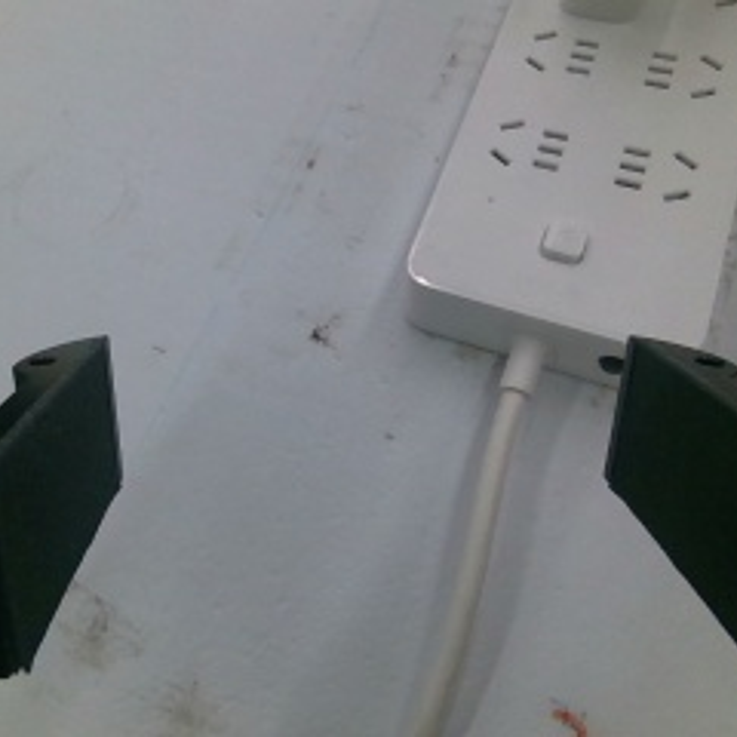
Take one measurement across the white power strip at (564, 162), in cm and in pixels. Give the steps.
Real span ≈ 8.4 cm
Edges: (458, 139), (734, 201)
Span in the image = √((734 − 458)² + (201 − 139)²) = 283 px
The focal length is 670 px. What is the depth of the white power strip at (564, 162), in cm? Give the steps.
Distance = focal length × real span / span in the image = 670 × 8.4 / 283 = 19.9 cm
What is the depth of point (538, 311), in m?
0.189
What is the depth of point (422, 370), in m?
0.219
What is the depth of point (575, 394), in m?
0.208
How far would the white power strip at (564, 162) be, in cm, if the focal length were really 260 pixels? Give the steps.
Distance = focal length × real span / span in the image = 260 × 8.4 / 283 = 7.7 cm
